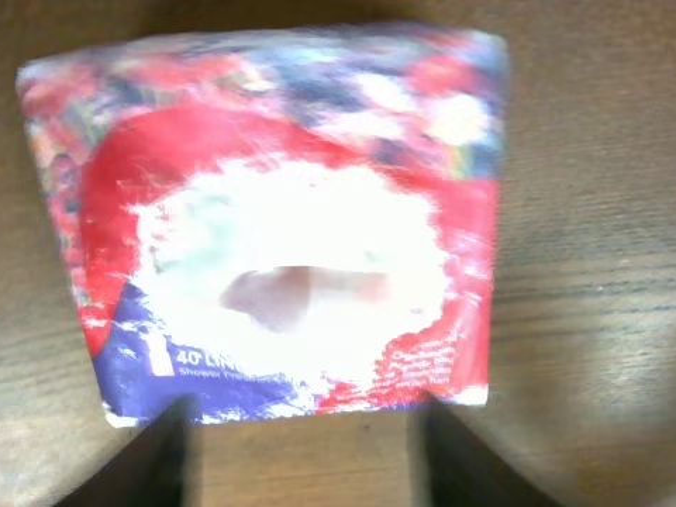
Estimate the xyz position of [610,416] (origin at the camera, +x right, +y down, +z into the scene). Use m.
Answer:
(0.134, 0.080, 0.232)

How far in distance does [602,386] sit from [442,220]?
163 mm

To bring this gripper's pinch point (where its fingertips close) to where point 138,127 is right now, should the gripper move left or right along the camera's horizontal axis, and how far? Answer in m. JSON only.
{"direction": "left", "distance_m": 0.039}

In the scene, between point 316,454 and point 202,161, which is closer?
point 202,161

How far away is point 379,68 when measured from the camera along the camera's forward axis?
105 millimetres

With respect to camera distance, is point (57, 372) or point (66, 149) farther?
point (57, 372)

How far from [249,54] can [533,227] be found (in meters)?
0.143

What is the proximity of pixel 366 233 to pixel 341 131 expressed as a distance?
0.084 ft

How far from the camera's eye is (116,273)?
113 millimetres

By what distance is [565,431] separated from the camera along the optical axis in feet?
0.764

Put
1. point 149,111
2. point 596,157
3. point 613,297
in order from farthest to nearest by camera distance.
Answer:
point 613,297 > point 596,157 > point 149,111

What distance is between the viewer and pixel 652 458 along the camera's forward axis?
0.242 meters

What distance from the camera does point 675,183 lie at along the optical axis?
195 mm

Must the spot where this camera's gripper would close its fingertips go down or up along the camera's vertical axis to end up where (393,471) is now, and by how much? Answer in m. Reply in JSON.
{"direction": "down", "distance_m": 0.077}

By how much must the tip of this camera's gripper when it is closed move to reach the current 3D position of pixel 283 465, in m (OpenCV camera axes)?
(-0.021, 0.073, 0.134)

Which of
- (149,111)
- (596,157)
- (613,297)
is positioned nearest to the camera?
(149,111)

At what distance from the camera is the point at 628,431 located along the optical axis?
0.235 metres

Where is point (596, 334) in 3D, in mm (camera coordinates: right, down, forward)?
(118, 37, 216)

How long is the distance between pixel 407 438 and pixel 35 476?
19.0 cm

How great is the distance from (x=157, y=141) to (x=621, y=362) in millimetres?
225

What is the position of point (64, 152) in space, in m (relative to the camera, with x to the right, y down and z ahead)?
(-0.068, -0.025, 0.108)

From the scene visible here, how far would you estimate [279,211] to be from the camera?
0.111m

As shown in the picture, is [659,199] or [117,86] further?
[659,199]

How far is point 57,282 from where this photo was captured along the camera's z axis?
0.190 m

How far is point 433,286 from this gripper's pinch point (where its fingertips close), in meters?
0.050

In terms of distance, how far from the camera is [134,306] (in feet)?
0.379
